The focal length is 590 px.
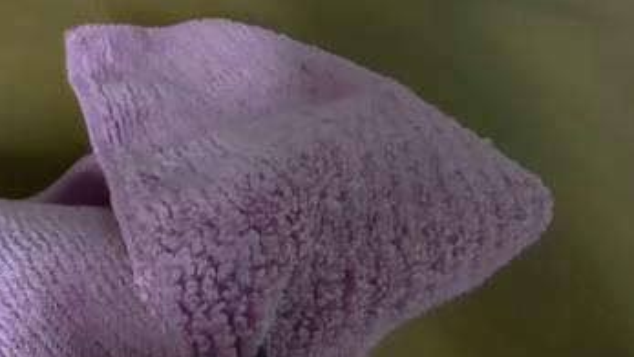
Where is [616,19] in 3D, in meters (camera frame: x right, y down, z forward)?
(0.168, -0.091, 0.370)

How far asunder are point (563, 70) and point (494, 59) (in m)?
0.047

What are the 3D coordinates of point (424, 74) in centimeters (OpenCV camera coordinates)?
(5.1, -5.1, 30.2)

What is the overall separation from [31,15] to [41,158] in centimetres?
5.8

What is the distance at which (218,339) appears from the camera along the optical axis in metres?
0.088

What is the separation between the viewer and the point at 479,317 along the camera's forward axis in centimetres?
29.4

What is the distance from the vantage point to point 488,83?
1.048 feet

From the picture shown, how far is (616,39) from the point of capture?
36.8cm

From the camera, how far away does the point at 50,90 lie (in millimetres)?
218

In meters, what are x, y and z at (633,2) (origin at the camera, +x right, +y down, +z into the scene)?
(0.180, -0.102, 0.379)

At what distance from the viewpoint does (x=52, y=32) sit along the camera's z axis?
22.1 cm

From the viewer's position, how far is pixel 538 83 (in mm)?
335

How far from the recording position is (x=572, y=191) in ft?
1.093

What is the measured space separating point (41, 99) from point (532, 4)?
262mm

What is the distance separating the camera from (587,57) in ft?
1.163
